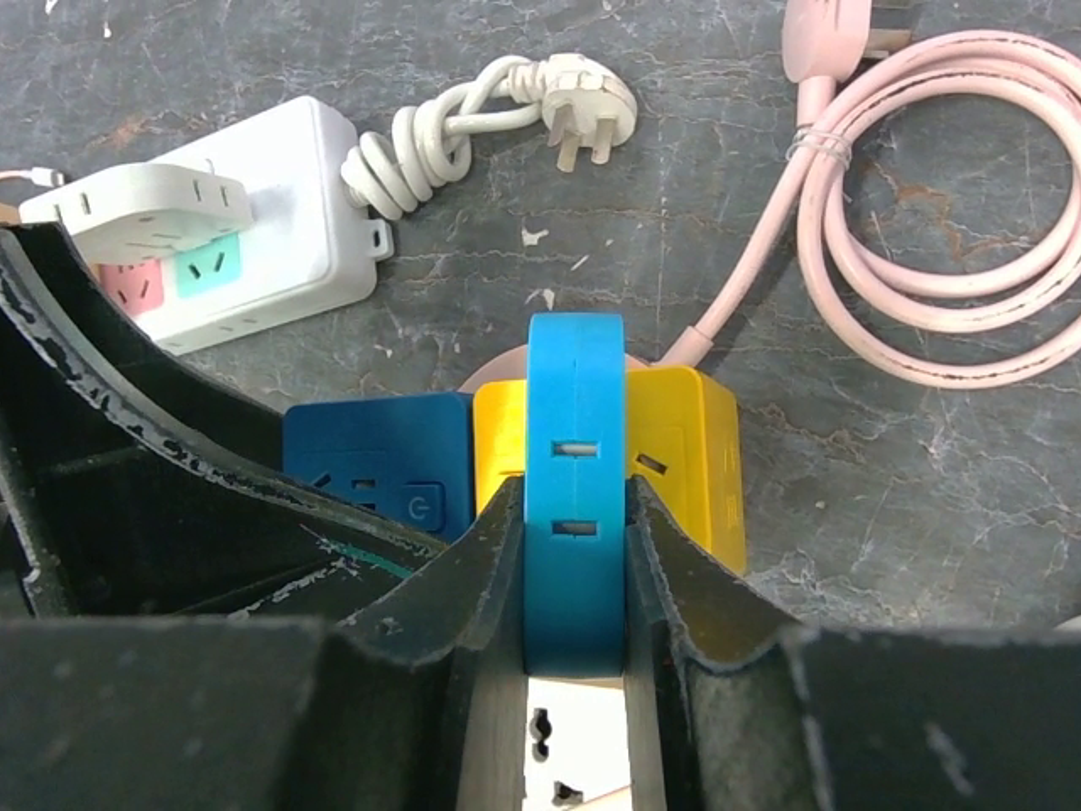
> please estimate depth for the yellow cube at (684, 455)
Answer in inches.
6.9 inches
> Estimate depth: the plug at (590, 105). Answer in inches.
9.8 inches
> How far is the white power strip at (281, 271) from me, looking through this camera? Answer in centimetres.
28.0 centimetres
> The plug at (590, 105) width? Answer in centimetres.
3.3 centimetres
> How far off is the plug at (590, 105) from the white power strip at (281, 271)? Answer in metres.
0.132 metres
